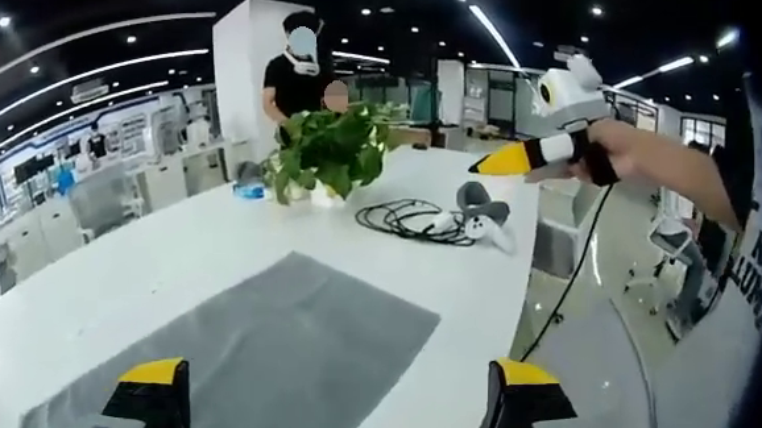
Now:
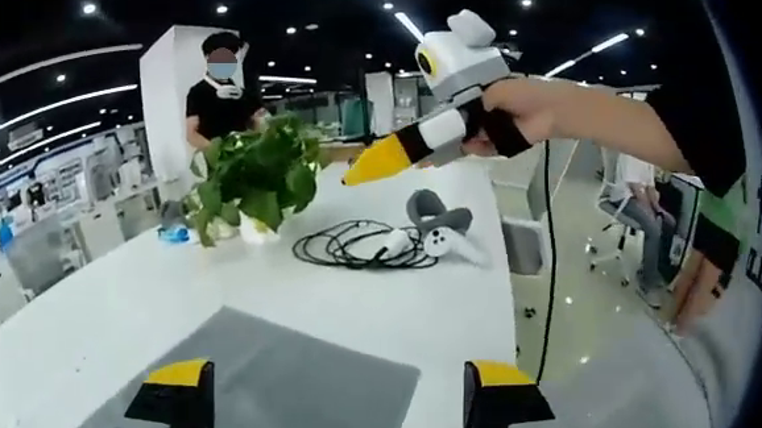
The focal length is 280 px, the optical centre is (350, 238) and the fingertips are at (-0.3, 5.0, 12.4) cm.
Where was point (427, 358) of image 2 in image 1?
[449, 311]
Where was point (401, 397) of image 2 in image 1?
[421, 333]
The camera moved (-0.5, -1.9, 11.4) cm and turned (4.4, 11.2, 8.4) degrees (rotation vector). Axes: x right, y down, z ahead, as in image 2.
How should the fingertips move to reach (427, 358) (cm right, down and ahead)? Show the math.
In image 1: (449, 311)
Lens distortion: too large to triangulate
Depth by eye ≈ 31.5 cm
Right of the camera ≈ 9.6 cm
Down from the camera ≈ 14.9 cm
Offset = (right, down, depth) - fingertips = (9.6, 14.9, 31.5) - (-0.3, 5.0, 12.4) = (9.9, 9.9, 19.1) cm
Between the fingers? no
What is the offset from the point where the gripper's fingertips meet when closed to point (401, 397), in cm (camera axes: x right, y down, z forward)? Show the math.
In image 1: (421, 333)
Lens distortion: too large to triangulate
Depth by eye ≈ 26.7 cm
Right of the camera ≈ 5.6 cm
Down from the camera ≈ 17.4 cm
Offset = (right, down, depth) - fingertips = (5.6, 17.4, 26.7) - (-0.3, 5.0, 12.4) = (5.9, 12.4, 14.3) cm
Between the fingers? no
